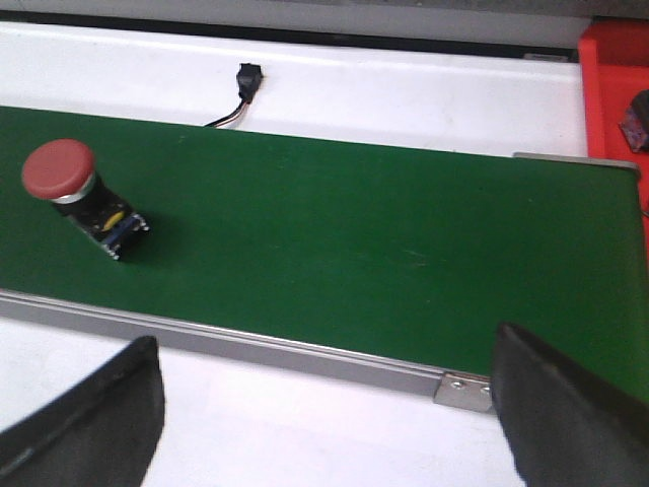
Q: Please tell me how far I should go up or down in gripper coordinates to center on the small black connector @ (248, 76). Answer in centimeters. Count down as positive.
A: -4.2
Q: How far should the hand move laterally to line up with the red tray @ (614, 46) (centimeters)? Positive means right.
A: 24.7
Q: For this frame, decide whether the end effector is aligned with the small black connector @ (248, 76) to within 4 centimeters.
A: Nope.
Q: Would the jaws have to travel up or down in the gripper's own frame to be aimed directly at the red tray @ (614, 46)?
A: up
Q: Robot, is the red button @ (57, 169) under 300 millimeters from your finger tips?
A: Yep.
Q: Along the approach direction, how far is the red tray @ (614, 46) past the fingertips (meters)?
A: 0.368
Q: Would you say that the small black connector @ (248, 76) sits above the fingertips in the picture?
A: Yep.
